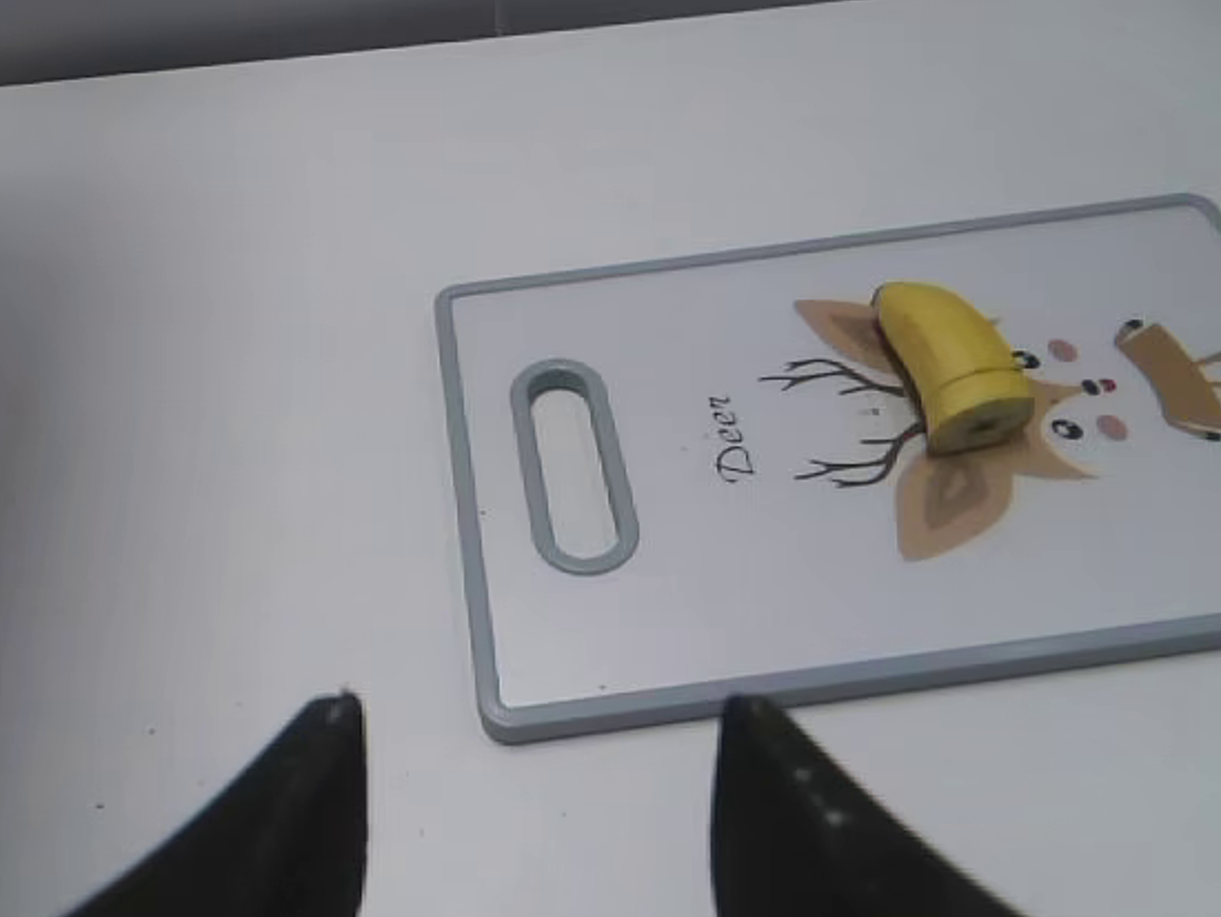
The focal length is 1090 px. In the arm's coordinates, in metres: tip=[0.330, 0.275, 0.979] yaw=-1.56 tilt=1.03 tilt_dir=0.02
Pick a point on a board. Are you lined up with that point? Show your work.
Board: pixel (795, 556)
Going straight down, the gripper lands: below the picture
Error right in the picture ≈ 0.093 m
Error up in the picture ≈ 0.169 m
Picture right, in the arm's axes = (cos(yaw), sin(yaw)) = (cos(-1.56), sin(-1.56)) = (0.011, -1.000)
Picture up, in the arm's axes = (-sin(yaw), cos(yaw)) = (1.000, 0.011)
Move = error right * picture right + error up * picture up = 0.093 * (0.011, -1.000) + 0.169 * (1.000, 0.011) = (0.170, -0.091) m
Goal = tip + move = (0.330, 0.275) + (0.170, -0.091) = (0.500, 0.184) m
Distance to move = sqrt(0.170^2 + (-0.091)^2) = 0.193 m
Lined up (within 0.02 m)? 0.193 >= 0.02, so no
